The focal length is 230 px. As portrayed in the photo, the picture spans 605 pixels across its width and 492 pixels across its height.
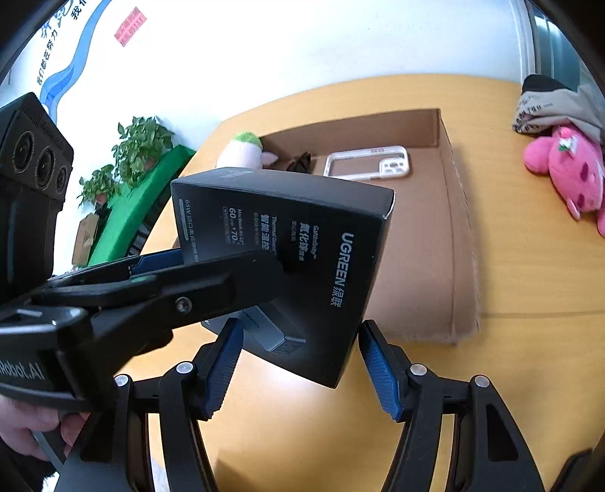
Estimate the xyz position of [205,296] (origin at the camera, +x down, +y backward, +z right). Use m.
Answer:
(0.012, -0.069, -0.030)

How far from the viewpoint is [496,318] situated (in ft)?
0.632

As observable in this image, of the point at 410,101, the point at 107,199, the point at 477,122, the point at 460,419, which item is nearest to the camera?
the point at 460,419

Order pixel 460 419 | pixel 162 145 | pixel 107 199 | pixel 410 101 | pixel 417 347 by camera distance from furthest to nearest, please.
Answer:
1. pixel 107 199
2. pixel 162 145
3. pixel 410 101
4. pixel 417 347
5. pixel 460 419

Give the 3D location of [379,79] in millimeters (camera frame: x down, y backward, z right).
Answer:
(-605, -577, 264)

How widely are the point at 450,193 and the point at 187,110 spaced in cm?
109.7

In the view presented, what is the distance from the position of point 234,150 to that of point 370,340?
0.400 m

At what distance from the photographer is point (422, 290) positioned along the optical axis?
0.246 metres

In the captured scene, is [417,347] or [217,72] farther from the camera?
[217,72]

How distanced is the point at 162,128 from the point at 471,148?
1.263 m

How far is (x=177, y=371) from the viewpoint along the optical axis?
67 millimetres

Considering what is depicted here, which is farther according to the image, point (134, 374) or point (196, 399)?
point (134, 374)

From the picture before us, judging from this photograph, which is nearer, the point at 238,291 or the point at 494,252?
the point at 238,291

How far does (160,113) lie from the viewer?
2.715 feet

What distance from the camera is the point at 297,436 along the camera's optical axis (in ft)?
0.716

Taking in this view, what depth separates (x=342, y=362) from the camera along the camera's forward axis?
106mm

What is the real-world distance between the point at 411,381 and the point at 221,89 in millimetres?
1049

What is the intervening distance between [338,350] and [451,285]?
0.207 meters

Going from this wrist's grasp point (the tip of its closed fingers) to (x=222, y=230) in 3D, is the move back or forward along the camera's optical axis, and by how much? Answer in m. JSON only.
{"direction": "back", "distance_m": 0.030}

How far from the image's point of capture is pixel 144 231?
102.7 cm

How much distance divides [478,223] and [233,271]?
329 millimetres

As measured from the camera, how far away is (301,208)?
0.257ft

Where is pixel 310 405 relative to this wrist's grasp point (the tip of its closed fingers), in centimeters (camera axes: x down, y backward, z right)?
(13.7, -10.5, 1.0)

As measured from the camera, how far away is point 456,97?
401 millimetres

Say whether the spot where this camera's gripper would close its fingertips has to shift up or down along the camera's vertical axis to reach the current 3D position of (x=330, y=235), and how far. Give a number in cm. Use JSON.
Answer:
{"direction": "up", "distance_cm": 4.4}

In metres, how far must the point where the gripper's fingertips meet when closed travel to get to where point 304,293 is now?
0.042

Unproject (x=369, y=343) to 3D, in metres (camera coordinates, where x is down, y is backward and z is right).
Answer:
(0.038, -0.096, 0.031)
